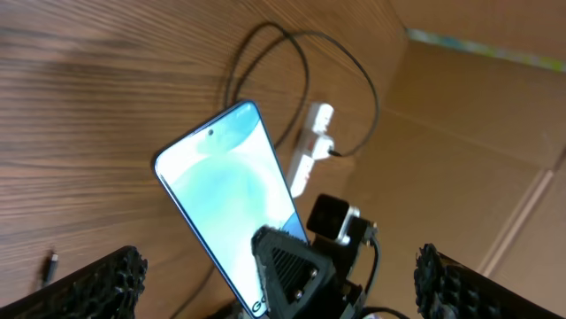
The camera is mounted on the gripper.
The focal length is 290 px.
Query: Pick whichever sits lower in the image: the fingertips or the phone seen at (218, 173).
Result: the fingertips
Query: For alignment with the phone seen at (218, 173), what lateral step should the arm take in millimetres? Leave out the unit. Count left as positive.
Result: 39
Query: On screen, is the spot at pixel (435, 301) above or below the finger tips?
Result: below
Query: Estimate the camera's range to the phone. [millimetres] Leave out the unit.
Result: 176
